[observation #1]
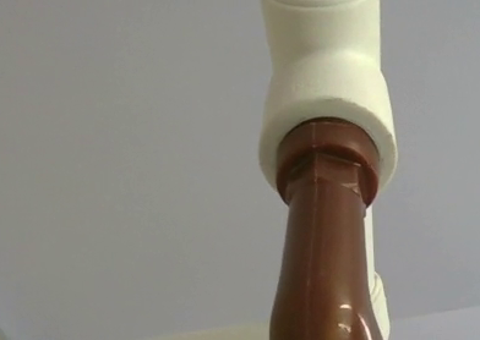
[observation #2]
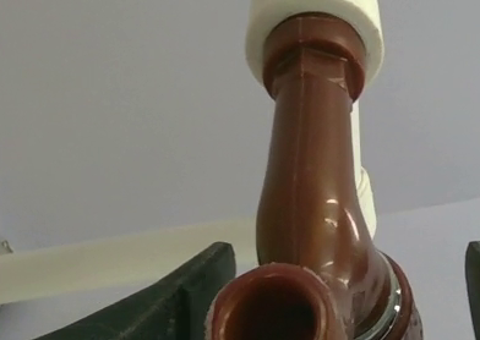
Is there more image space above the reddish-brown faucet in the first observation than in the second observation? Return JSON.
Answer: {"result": "yes"}
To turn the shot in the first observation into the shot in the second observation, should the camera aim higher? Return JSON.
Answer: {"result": "no"}
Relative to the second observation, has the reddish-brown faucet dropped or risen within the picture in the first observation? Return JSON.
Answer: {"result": "dropped"}
